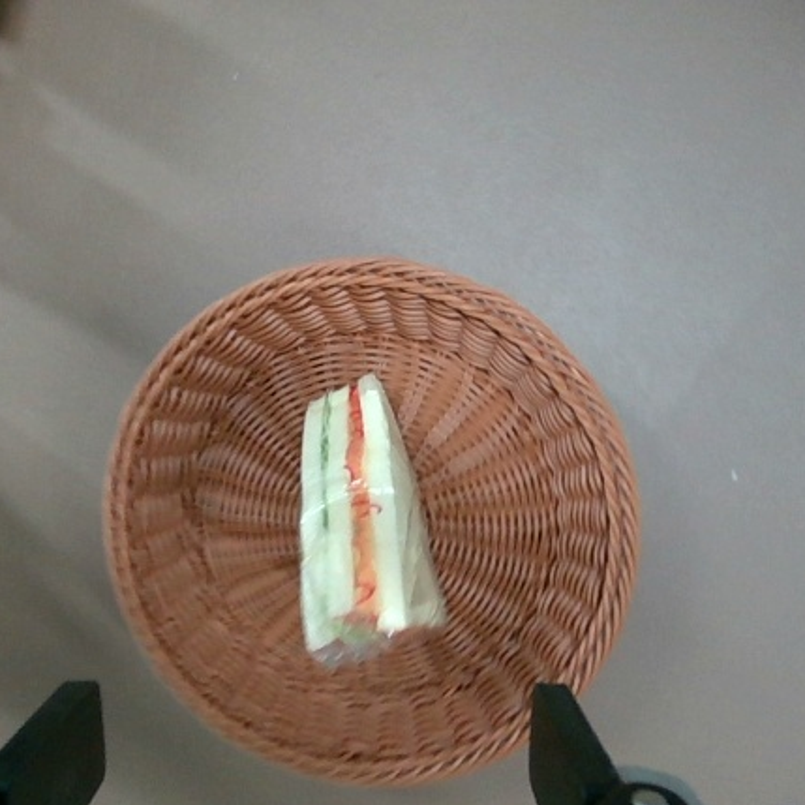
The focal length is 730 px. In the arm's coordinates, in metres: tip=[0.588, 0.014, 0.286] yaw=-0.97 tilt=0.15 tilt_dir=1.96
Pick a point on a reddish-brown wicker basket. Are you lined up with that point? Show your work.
Reddish-brown wicker basket: at (205, 561)
Spot straight below the gripper: (406, 514)
Gap right in the image ≈ -0.133 m
Gap up in the image ≈ -0.048 m
Image right, in the arm's axes = (cos(yaw), sin(yaw)) = (cos(-0.97), sin(-0.97)) = (0.565, -0.825)
Image up, in the arm's axes = (-sin(yaw), cos(yaw)) = (0.825, 0.565)
Move = gap right × image right + gap up × image up = -0.133 × (0.565, -0.825) + (-0.048) × (0.825, 0.565) = (-0.115, 0.083) m
Goal = tip + move = (0.588, 0.014) + (-0.115, 0.083) = (0.473, 0.097) m
Distance to move = √((-0.115)² + 0.083²) = 0.142 m
Lined up (within 0.02 m)? 0.142 ≥ 0.02, so no
